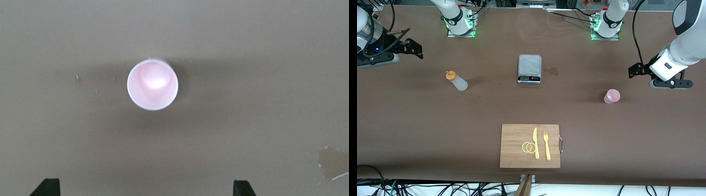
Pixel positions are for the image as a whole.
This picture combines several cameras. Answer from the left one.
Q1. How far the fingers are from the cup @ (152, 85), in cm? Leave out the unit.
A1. 35.3

